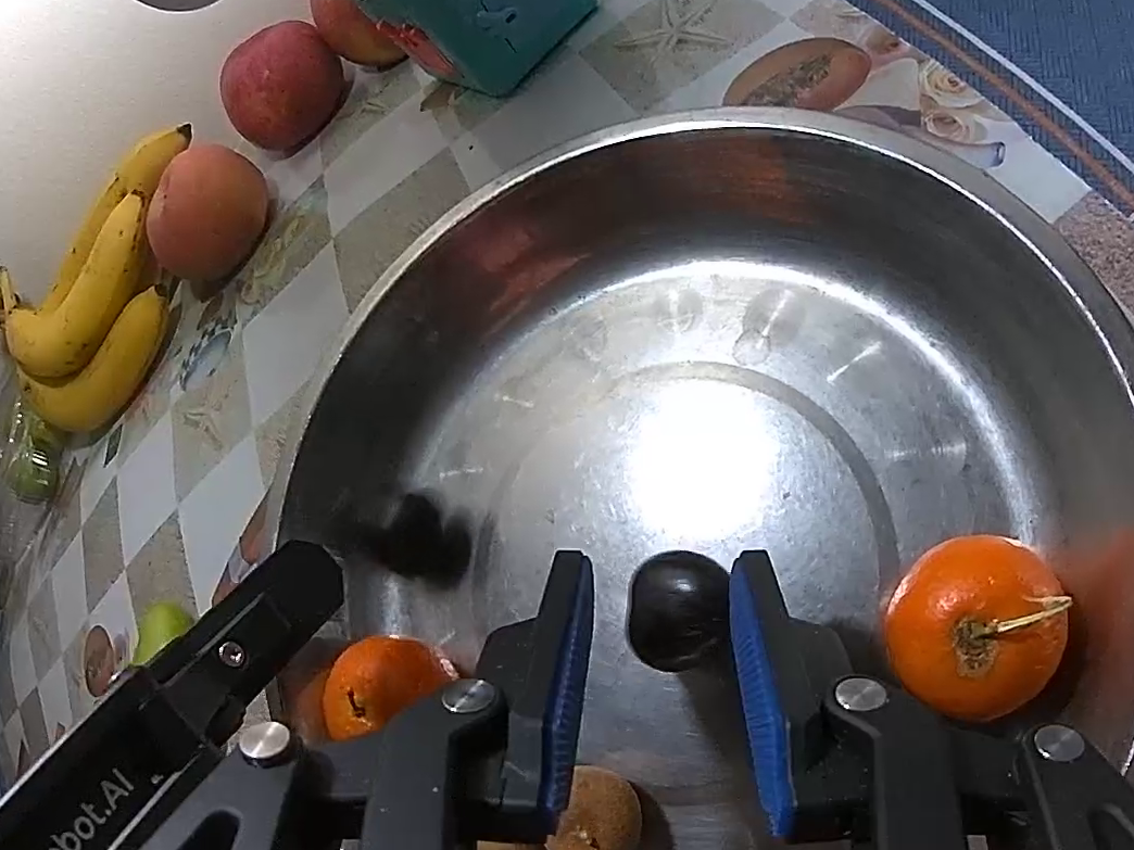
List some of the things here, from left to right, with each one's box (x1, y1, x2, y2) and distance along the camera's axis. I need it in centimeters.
1. yellow banana: [20, 288, 168, 434]; 29.6 cm
2. yellow banana: [38, 124, 192, 312]; 28.2 cm
3. brown round fruit: [146, 143, 270, 283]; 26.2 cm
4. brown round fruit: [220, 21, 346, 152]; 28.1 cm

